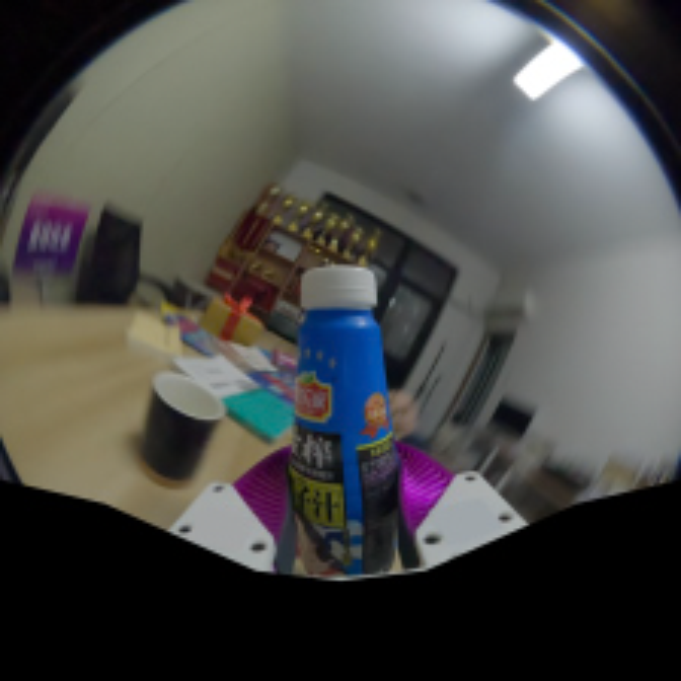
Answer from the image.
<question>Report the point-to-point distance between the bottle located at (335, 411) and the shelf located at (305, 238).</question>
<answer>In the real scene, the bottle located at (335, 411) and the shelf located at (305, 238) are separated by 3.50 m, point to point.</answer>
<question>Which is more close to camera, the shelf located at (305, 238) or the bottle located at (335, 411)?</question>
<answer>Of the two, the shelf located at (305, 238) and the bottle located at (335, 411), the one nearest the camera is the bottle.</answer>
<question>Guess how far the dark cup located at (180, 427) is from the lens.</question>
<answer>The image puts the dark cup located at (180, 427) at a depth of 0.19 m.</answer>
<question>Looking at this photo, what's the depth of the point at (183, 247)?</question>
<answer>In this image, the depth of the point at (183, 247) is roughly 2.23 m.</answer>
